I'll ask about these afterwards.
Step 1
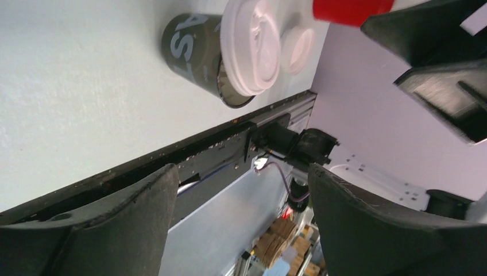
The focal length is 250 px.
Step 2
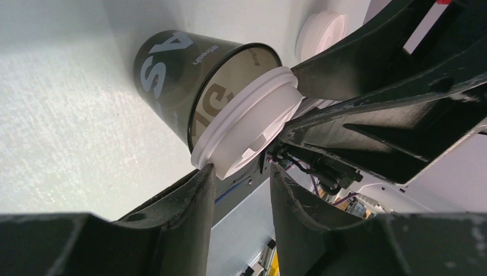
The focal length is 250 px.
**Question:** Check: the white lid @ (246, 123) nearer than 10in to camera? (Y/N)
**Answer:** Y

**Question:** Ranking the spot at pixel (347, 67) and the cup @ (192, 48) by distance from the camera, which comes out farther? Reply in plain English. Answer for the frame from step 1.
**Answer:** It would be the spot at pixel (347, 67).

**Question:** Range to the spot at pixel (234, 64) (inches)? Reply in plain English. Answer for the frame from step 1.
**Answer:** 7.8in or so.

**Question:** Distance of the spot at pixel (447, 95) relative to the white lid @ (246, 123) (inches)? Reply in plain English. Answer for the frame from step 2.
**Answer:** Straight line: 3.6in.

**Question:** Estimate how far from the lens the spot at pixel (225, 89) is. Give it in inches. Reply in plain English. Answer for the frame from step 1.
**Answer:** 8.5in from the camera.

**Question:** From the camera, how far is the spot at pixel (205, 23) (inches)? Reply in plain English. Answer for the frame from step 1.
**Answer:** About 8.5in from the camera.

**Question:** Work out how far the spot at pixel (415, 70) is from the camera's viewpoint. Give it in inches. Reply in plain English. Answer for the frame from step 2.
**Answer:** 6.3in, roughly.

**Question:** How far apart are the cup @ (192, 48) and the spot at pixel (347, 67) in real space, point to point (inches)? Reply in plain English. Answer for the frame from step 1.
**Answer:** Roughly 25.5in in a straight line.

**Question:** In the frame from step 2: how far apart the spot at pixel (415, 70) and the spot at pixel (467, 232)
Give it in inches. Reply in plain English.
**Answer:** Around 6.4in, point to point.

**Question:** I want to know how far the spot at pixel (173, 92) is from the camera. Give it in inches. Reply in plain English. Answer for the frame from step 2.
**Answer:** 5.9in.

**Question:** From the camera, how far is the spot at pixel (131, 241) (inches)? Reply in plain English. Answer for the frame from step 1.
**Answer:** Roughly 3.5in.

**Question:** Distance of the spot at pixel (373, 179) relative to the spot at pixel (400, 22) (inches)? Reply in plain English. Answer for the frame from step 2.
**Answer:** approx 11.6in

